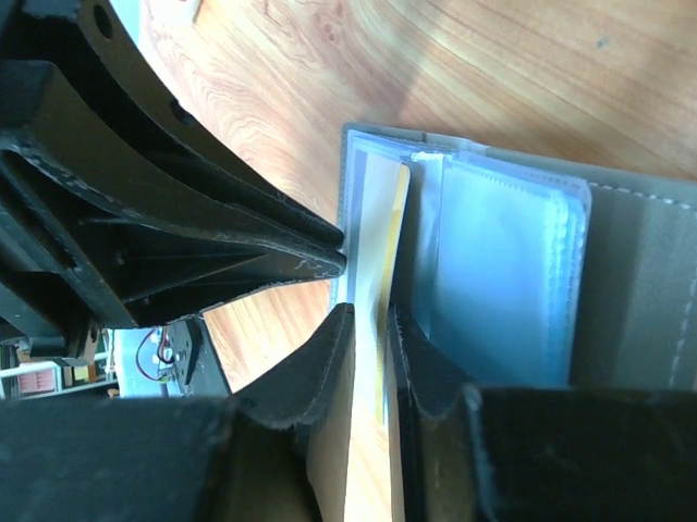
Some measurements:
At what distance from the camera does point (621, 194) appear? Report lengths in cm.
It's 10.0 cm away.

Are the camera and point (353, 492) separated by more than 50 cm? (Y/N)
N

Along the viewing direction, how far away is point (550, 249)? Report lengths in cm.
Close to 10.1 cm.

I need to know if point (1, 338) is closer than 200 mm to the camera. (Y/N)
N

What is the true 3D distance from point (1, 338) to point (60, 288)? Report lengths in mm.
Just about 294 mm.

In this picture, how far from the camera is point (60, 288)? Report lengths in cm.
Somewhere near 14.5 cm.

